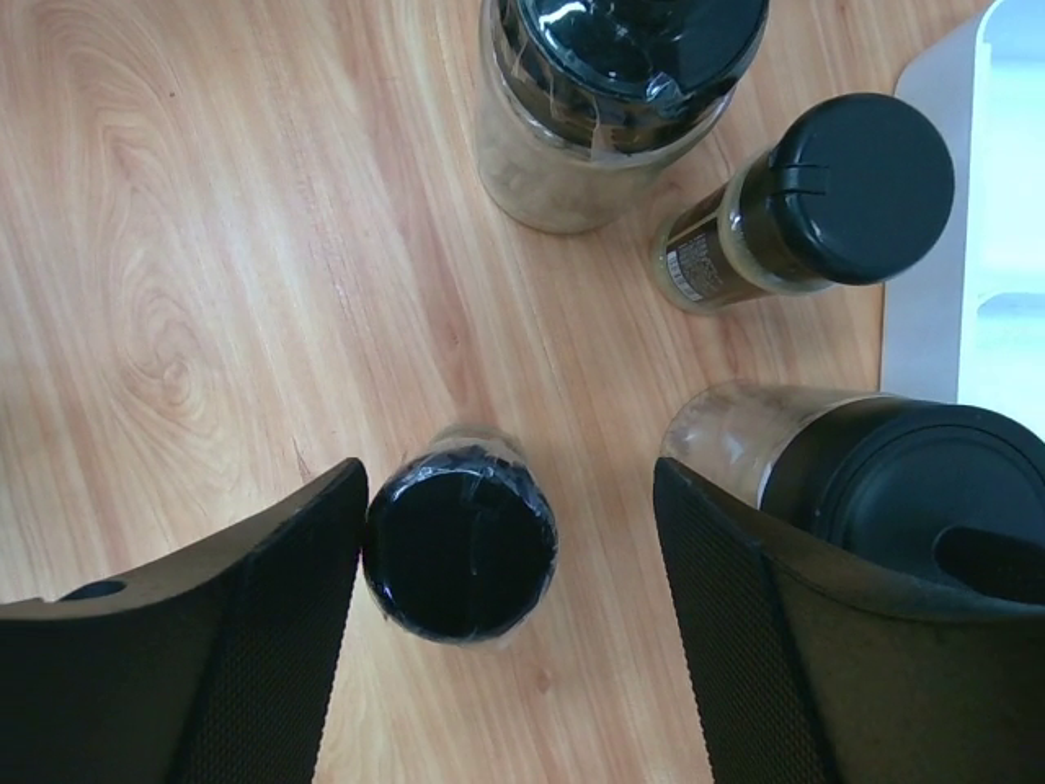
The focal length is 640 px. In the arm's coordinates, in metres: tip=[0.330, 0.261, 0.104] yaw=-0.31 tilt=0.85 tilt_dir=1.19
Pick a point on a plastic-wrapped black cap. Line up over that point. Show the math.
Plastic-wrapped black cap: pixel (622, 74)
Spot straight below the gripper: (510, 475)
Error right in the image ~ 0.020 m
Error up in the image ~ 0.082 m
Image right, in the arm's axes = (cos(yaw), sin(yaw)) = (cos(-0.31), sin(-0.31)) = (0.952, -0.305)
Image up, in the arm's axes = (-sin(yaw), cos(yaw)) = (0.305, 0.952)
Move = error right * image right + error up * image up = 0.020 * (0.952, -0.305) + 0.082 * (0.305, 0.952) = (0.044, 0.072) m
New position = tip + move = (0.330, 0.261) + (0.044, 0.072) = (0.374, 0.333) m
Distance to move = sqrt(0.044**2 + 0.072**2) = 0.084 m
Already lined up (within 0.02 m)? 0.084 >= 0.02, so no
